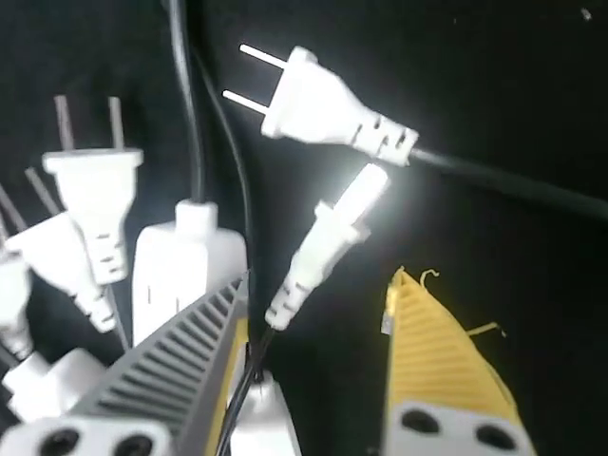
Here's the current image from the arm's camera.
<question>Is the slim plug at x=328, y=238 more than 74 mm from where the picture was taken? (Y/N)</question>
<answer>Y</answer>
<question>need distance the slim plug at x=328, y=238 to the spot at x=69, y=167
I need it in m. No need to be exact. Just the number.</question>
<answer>0.07</answer>
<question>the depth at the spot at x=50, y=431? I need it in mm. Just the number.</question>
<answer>70</answer>
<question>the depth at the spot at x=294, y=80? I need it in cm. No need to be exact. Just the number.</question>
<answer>11</answer>
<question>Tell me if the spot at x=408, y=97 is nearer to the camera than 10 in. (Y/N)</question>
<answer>Y</answer>
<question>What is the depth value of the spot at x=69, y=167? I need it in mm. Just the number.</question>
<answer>118</answer>
